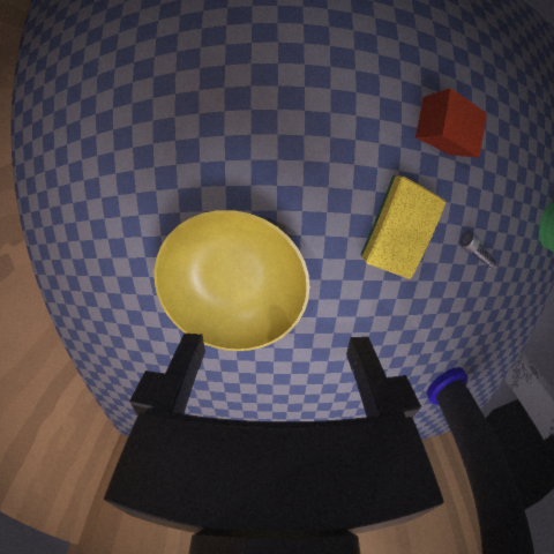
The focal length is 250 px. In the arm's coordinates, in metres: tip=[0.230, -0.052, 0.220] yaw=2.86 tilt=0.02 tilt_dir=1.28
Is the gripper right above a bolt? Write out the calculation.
Bolt: at (474, 246)
Going straight down, the gripper lands at: (276, 266)
Gap right in the picture: about 0.242 m
Gap up in the picture: about 0.042 m
Picture right, in the arm's axes = (cos(yaw), sin(yaw)) = (cos(2.86), sin(2.86)) = (-0.961, 0.278)
Picture up, in the arm's axes = (-sin(yaw), cos(yaw)) = (-0.278, -0.961)
Move = gap right * picture right + gap up * picture up = 0.242 * (-0.961, 0.278) + 0.042 * (-0.278, -0.961) = (-0.244, 0.027) m
New position = tip + move = (0.230, -0.052) + (-0.244, 0.027) = (-0.014, -0.025) m
Distance to move = sqrt((-0.244)^2 + 0.027^2) = 0.245 m
Lined up (within 0.02 m)? 0.245 >= 0.02, so no
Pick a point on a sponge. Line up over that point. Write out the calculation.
Sponge: at (403, 227)
Going straight down, the gripper lands at: (276, 266)
Gap right in the picture: about 0.130 m
Gap up in the picture: about 0.054 m
Picture right, in the arm's axes = (cos(yaw), sin(yaw)) = (cos(2.86), sin(2.86)) = (-0.961, 0.278)
Picture up, in the arm's axes = (-sin(yaw), cos(yaw)) = (-0.278, -0.961)
Move = gap right * picture right + gap up * picture up = 0.130 * (-0.961, 0.278) + 0.054 * (-0.278, -0.961) = (-0.140, -0.016) m
New position = tip + move = (0.230, -0.052) + (-0.140, -0.016) = (0.090, -0.068) m
Distance to move = sqrt((-0.140)^2 + (-0.016)^2) = 0.141 m
Lined up before moving (within 0.02 m)? 0.141 >= 0.02, so no
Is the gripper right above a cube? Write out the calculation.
Cube: at (451, 124)
Going straight down, the gripper lands at: (276, 266)
Gap right in the picture: about 0.158 m
Gap up in the picture: about 0.166 m
Picture right, in the arm's axes = (cos(yaw), sin(yaw)) = (cos(2.86), sin(2.86)) = (-0.961, 0.278)
Picture up, in the arm's axes = (-sin(yaw), cos(yaw)) = (-0.278, -0.961)
Move = gap right * picture right + gap up * picture up = 0.158 * (-0.961, 0.278) + 0.166 * (-0.278, -0.961) = (-0.198, -0.116) m
New position = tip + move = (0.230, -0.052) + (-0.198, -0.116) = (0.032, -0.168) m
Distance to move = sqrt((-0.198)^2 + (-0.116)^2) = 0.229 m
Lined up (within 0.02 m)? 0.229 >= 0.02, so no
